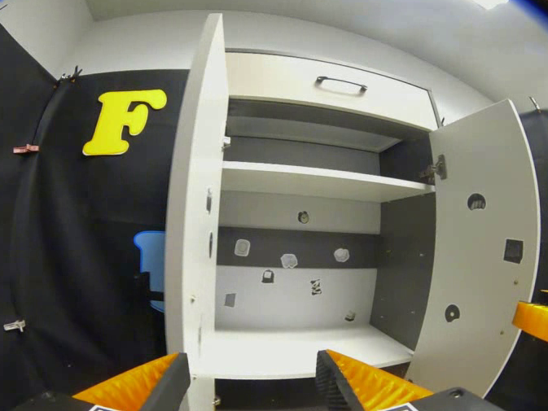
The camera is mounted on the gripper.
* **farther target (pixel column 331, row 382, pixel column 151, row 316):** pixel column 151, row 316
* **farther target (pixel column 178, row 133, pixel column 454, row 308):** pixel column 454, row 308
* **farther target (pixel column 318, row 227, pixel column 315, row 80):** pixel column 318, row 227
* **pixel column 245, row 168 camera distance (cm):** 45.5
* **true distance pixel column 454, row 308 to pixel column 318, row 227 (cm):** 46.4
